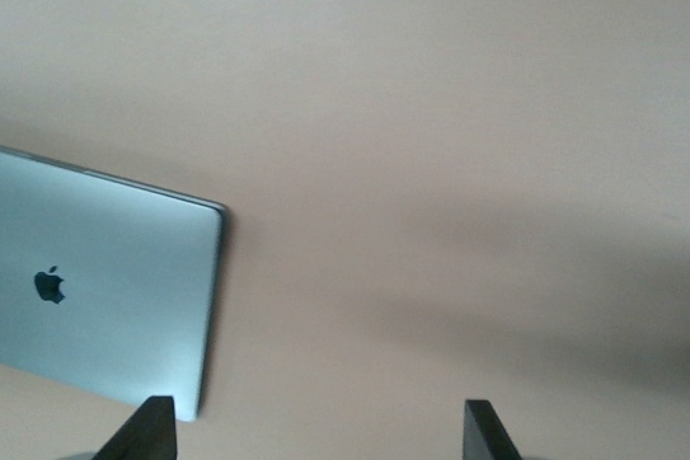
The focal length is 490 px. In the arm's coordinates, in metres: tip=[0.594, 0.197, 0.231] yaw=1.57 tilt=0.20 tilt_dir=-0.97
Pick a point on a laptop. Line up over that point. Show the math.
Laptop: at (83, 270)
Spot straight below the gripper: (388, 240)
Gap right in the image: about -0.264 m
Gap up in the image: about -0.032 m
Image right, in the arm's axes = (cos(yaw), sin(yaw)) = (cos(1.57), sin(1.57)) = (0.001, 1.000)
Image up, in the arm's axes = (-sin(yaw), cos(yaw)) = (-1.000, 0.001)
Move = gap right * image right + gap up * image up = -0.264 * (0.001, 1.000) + (-0.032) * (-1.000, 0.001) = (0.032, -0.264) m
Target = tip + move = (0.594, 0.197) + (0.032, -0.264) = (0.626, -0.067) m
Distance to move = sqrt(0.032^2 + (-0.264)^2) = 0.266 m
Lined up to begin with (within 0.02 m)? 0.266 >= 0.02, so no
